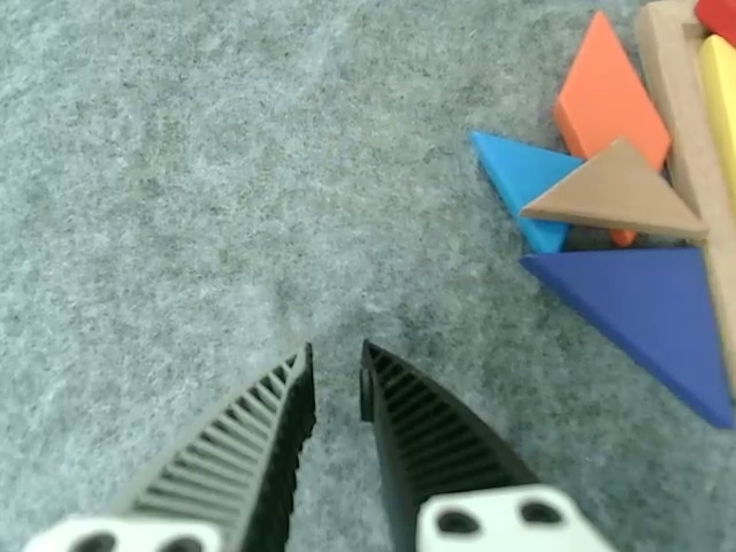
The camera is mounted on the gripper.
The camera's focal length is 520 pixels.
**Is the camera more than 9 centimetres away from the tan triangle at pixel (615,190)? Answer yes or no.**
yes

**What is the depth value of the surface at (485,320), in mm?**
148 millimetres

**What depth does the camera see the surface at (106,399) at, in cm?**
15.1 centimetres

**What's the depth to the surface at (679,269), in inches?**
5.6 inches

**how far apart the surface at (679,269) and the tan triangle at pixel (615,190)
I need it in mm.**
28 millimetres

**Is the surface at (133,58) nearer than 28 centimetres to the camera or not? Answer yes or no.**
yes

